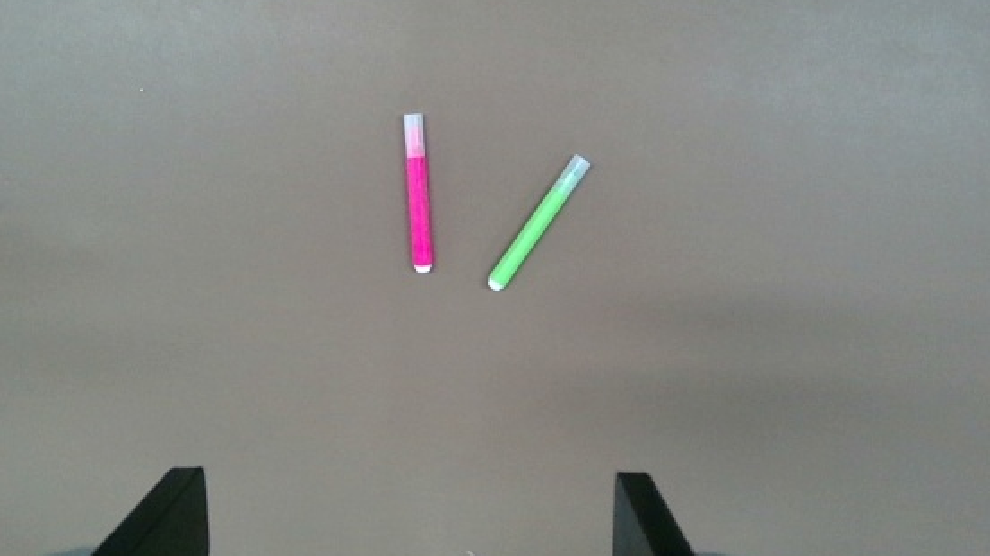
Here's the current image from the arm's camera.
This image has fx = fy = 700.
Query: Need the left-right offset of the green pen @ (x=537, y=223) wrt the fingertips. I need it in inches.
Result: 3.0 inches right
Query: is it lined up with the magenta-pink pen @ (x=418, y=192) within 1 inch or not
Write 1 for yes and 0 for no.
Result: 0
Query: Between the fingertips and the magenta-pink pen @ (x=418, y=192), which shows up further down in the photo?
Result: The fingertips
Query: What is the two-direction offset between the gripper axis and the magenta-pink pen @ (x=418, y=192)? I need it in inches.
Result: 0.9 inches left / 1.9 inches up
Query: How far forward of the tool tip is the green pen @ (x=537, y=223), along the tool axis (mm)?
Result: Around 423 millimeters
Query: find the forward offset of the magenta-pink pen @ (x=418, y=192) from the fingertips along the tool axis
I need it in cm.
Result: Around 42.4 centimeters
